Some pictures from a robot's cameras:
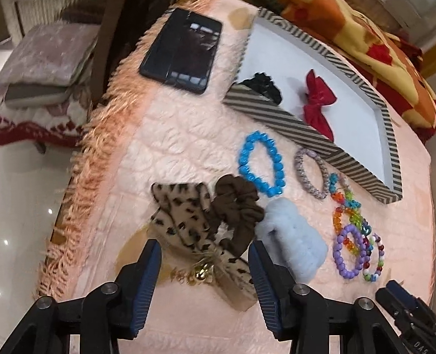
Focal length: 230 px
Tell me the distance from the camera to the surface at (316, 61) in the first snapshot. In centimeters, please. Estimated at 35.5 centimeters.
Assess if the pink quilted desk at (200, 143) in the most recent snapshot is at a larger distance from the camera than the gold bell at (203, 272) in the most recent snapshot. yes
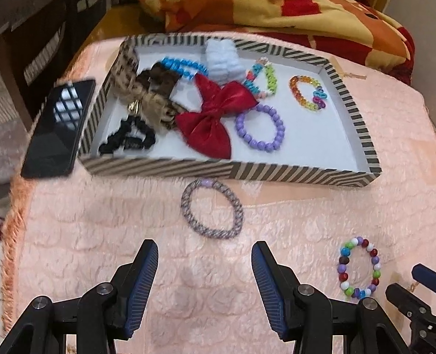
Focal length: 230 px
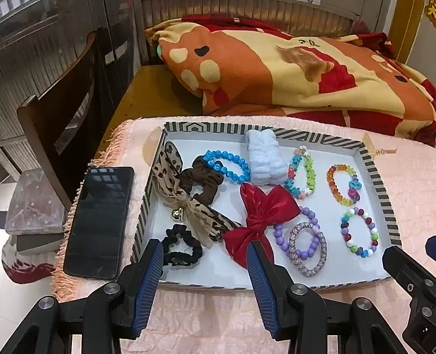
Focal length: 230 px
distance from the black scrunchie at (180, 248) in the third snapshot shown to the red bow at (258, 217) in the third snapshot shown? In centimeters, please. 9.3 centimeters or so.
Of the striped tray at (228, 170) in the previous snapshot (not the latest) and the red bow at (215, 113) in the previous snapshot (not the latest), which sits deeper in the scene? the red bow
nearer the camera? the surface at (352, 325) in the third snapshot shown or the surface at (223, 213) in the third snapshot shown The surface at (352, 325) in the third snapshot shown is nearer.
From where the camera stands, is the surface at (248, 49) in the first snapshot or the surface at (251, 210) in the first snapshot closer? I'd say the surface at (251, 210) in the first snapshot.
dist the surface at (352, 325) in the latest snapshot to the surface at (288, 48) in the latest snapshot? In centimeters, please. I'd say 45.8 centimeters.
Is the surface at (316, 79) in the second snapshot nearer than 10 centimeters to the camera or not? no
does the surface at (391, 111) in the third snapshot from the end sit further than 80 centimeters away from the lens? no
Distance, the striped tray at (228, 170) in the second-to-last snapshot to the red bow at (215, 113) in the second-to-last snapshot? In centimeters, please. Roughly 7.2 centimeters in a straight line.
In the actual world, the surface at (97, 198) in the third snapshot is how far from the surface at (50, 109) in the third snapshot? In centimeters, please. Estimated: 17.1 centimeters.
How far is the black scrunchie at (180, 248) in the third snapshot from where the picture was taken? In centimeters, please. The camera is 24.2 centimeters from the black scrunchie at (180, 248) in the third snapshot.
